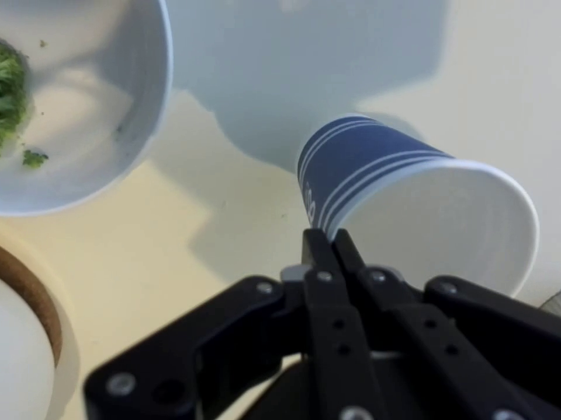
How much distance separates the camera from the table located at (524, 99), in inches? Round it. 11 in
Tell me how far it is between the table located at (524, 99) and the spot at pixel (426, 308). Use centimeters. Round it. 24 cm
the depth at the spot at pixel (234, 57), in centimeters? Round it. 26 cm
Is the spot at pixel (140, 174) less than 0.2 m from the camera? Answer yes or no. no
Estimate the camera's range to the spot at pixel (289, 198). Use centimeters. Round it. 30 cm
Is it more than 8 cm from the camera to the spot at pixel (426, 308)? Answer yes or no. yes
